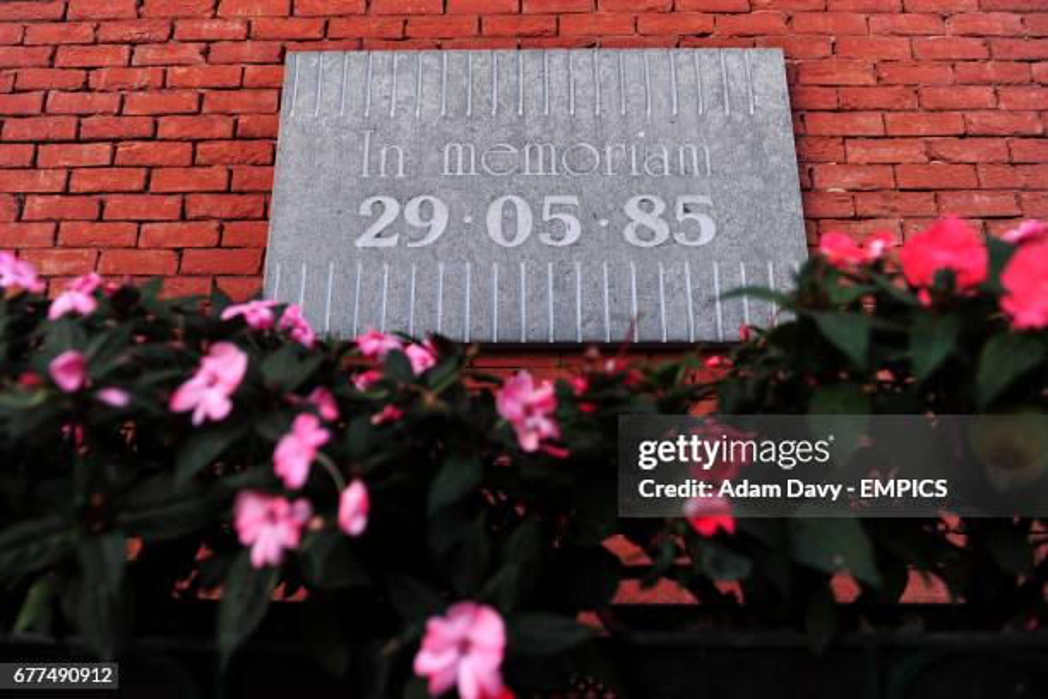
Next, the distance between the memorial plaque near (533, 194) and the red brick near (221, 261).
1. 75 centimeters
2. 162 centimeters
1

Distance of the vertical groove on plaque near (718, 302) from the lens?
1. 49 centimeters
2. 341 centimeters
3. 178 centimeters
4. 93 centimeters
2

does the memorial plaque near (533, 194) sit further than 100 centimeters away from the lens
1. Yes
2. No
1

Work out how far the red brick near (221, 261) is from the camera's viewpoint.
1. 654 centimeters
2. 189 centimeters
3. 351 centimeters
3

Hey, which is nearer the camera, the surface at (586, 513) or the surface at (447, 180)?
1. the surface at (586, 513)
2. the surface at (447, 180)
1

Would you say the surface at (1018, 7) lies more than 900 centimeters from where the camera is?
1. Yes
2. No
2

